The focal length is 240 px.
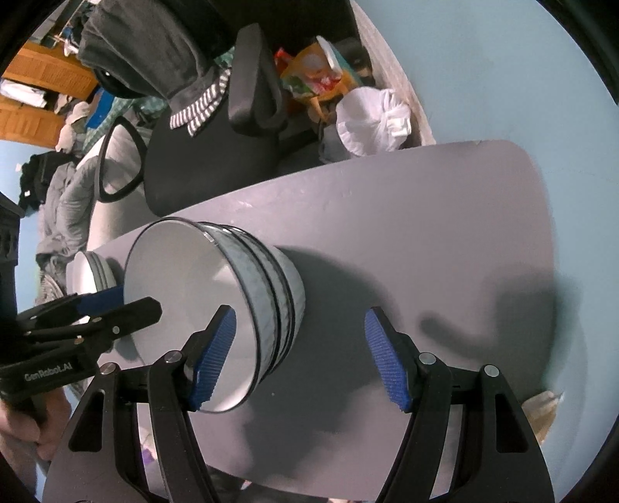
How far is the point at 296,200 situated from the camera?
0.632ft

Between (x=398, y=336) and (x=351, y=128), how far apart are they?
547 mm

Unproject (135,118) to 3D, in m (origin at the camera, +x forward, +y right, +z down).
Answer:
(1.029, -1.000, -0.806)

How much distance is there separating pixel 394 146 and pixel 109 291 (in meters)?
0.563

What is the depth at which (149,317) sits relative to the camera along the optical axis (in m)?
0.125

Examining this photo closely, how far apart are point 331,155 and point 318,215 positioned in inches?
19.68

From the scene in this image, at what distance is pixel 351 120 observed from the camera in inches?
20.03

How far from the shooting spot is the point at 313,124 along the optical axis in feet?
2.321

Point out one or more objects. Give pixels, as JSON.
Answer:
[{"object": "plates", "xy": [91, 272]}]

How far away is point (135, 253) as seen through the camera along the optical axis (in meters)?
0.126

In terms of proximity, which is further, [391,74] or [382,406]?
[391,74]

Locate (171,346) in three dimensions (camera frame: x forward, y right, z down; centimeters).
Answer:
(15.2, -9.7, 7.2)

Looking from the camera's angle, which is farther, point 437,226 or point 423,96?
point 423,96

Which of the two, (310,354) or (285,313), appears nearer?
(285,313)

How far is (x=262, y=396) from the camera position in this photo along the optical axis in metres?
0.205

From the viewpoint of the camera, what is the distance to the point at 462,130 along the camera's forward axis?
25.0 centimetres

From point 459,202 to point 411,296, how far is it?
80 mm

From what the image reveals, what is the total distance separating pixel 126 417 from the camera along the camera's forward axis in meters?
0.053
